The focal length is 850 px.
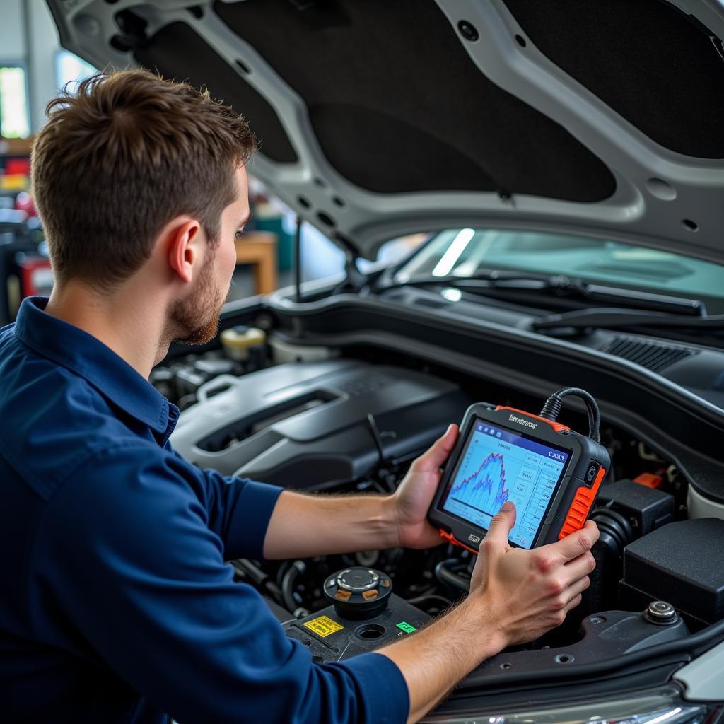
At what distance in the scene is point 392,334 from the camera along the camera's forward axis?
7.45 ft

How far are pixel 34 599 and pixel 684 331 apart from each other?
1488mm

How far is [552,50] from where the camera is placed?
148 centimetres

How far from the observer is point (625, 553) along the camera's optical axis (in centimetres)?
127

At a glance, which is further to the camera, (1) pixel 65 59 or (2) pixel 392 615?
(1) pixel 65 59

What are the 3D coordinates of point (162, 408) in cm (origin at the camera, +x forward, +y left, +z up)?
(118, 28, -6)

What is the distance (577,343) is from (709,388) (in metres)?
0.37

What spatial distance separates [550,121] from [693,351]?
58 cm

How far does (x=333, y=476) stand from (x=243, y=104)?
106 cm

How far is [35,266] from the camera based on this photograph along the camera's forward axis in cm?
561

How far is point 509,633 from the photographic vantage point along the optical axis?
1.18 metres

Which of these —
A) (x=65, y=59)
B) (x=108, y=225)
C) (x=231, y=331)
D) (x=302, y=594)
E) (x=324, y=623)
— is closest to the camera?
(x=108, y=225)

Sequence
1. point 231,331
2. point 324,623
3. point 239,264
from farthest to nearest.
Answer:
point 239,264 → point 231,331 → point 324,623

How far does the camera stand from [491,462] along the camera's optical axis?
1421 millimetres

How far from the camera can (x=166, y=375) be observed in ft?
8.23

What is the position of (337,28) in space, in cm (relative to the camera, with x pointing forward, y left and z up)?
(172, 5, 68)

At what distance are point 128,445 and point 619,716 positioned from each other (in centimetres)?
68

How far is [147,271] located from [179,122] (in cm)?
20

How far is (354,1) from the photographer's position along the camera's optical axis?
1.62 m

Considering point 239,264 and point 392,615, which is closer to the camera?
point 392,615

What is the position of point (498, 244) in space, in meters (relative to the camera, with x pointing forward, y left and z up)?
(2.65, -0.43, 0.37)

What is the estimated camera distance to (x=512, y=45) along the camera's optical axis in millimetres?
1517
